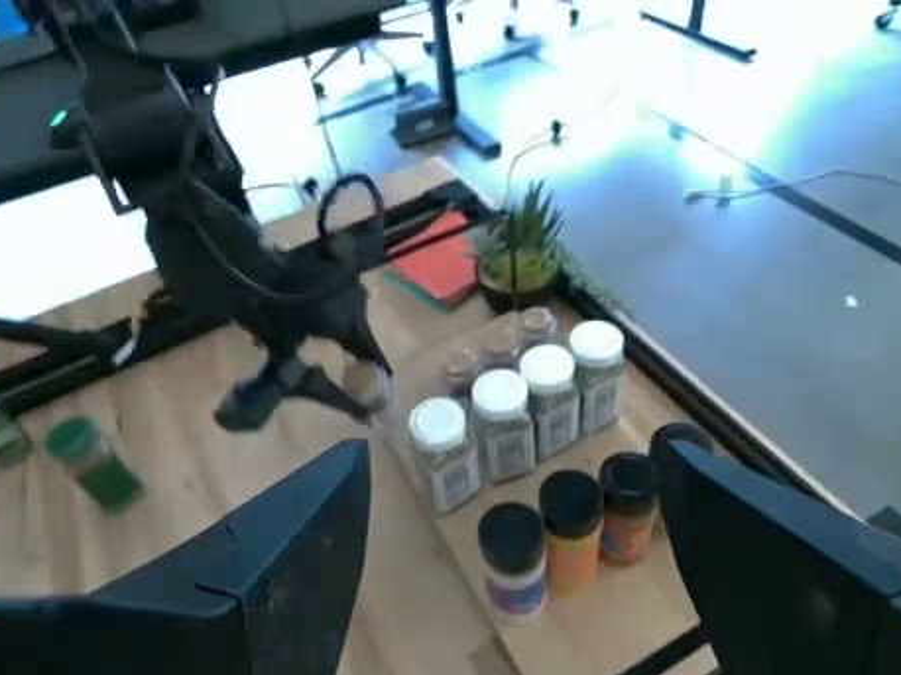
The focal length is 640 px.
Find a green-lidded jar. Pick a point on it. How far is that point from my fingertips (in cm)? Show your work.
Where the fingertips would meet: pixel (520, 467), depth ≈ 10.9 cm
Green-lidded jar: pixel (77, 443), depth ≈ 57.8 cm
Forward = object depth − fingertip depth = 57.8 − 10.9 = 46.9 cm
Right of the fingertips ≈ -35.9 cm
Down from the fingertips ≈ 6.0 cm
Straight-line distance = √(forward² + right² + down²) = √(46.9² + (-35.9)² + 6.0²) = 59.4 cm
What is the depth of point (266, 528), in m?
0.072
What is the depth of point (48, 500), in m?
0.675
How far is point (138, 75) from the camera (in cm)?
40.8
